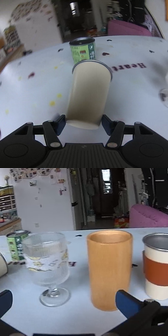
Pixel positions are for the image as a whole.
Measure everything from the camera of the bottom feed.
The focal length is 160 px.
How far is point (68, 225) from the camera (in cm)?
281.7
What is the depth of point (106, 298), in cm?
22.3
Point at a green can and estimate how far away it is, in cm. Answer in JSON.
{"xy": [16, 246], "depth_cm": 45.2}
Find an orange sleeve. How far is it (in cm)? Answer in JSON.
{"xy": [163, 267], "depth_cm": 20.0}
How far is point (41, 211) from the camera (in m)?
2.832
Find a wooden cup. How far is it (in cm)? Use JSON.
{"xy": [109, 267], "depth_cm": 20.3}
